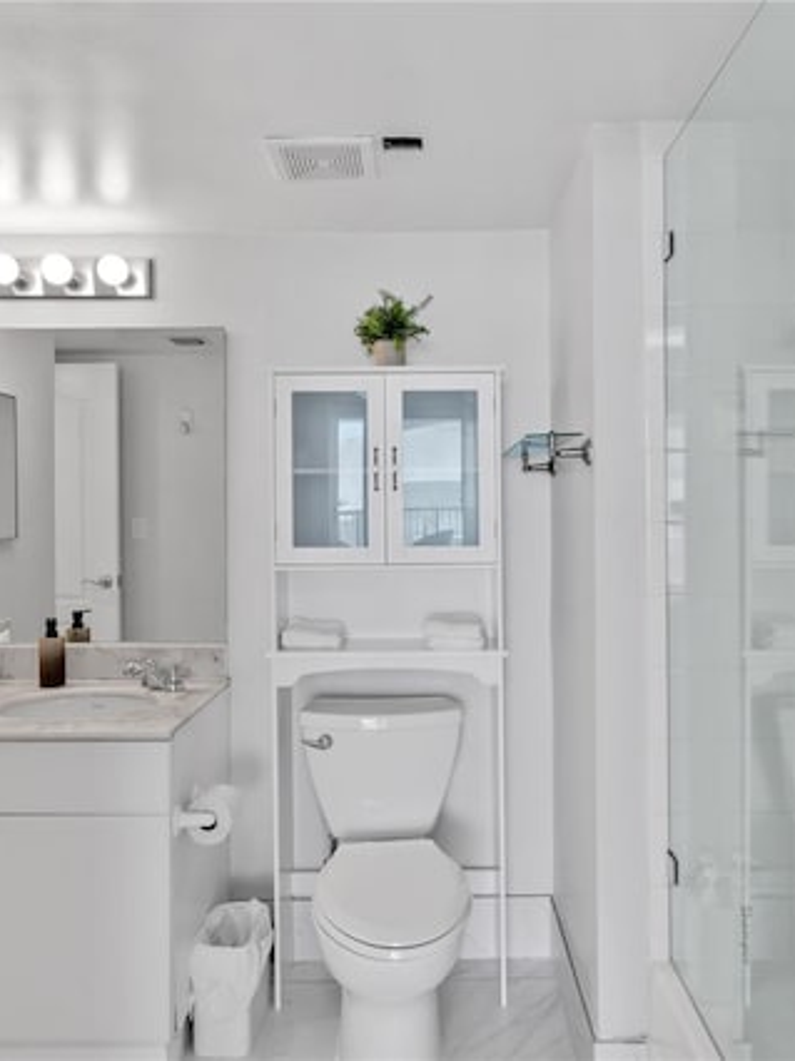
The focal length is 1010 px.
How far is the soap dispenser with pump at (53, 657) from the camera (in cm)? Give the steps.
Edge pixels: (52, 616), (52, 688)
True size ≈ 21.9 cm
Size in pixels = 688 − 616 = 72 px
Distance from the camera = focal length × true size / size in pixels = 1010 × 21.9 / 72 = 307.2 cm
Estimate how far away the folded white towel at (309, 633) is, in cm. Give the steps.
Edge pixels: (279, 634), (347, 634)
True size ≈ 20.0 cm
Size in pixels = 347 − 279 = 68 px
Distance from the camera = focal length × true size / size in pixels = 1010 × 20.0 / 68 = 297.1 cm
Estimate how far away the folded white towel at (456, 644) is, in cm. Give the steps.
Edge pixels: (426, 645), (486, 643)
True size ≈ 17.4 cm
Size in pixels = √((486 − 426)² + (645 − 643)²) = 60 px
Distance from the camera = focal length × true size / size in pixels = 1010 × 17.4 / 60 = 292.9 cm
